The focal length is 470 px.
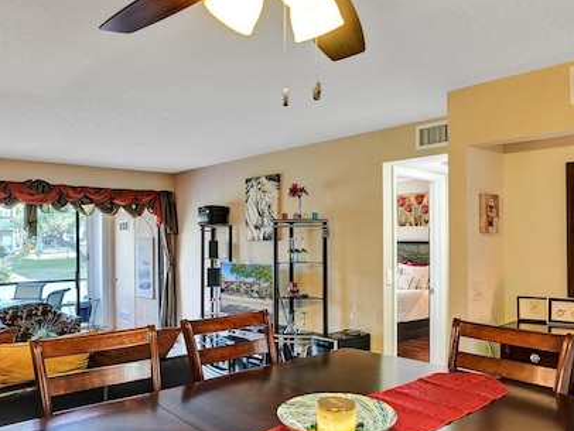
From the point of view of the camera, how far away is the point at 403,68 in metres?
2.81

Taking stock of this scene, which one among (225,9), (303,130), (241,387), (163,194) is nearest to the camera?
(225,9)

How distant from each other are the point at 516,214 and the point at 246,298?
301cm

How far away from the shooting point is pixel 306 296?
15.5ft

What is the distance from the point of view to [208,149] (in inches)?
199

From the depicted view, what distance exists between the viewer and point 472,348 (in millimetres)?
3049

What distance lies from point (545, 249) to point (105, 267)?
20.3 ft

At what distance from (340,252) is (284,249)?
2.32 ft

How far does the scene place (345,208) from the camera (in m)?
4.57

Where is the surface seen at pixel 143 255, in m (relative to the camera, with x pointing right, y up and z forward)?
(-2.16, -0.60, 7.02)

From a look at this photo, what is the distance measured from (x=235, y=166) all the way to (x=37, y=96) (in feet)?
9.23

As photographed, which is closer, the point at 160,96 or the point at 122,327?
the point at 160,96

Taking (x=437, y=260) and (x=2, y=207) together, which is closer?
(x=437, y=260)

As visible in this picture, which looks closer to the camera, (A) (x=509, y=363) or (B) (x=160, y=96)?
(A) (x=509, y=363)

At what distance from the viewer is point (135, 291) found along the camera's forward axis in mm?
7076

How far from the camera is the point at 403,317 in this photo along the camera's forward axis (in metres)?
6.18

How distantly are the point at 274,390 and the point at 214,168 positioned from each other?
4.76 m

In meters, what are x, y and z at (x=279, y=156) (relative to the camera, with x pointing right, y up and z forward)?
(-0.09, 0.64, 5.26)

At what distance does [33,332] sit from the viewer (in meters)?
4.68

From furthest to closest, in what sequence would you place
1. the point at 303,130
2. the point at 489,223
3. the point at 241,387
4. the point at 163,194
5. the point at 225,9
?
the point at 163,194 → the point at 303,130 → the point at 489,223 → the point at 241,387 → the point at 225,9

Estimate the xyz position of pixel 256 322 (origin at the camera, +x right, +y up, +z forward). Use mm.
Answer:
(-138, -484, 2105)

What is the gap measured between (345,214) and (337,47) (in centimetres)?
285

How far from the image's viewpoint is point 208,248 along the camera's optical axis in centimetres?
612
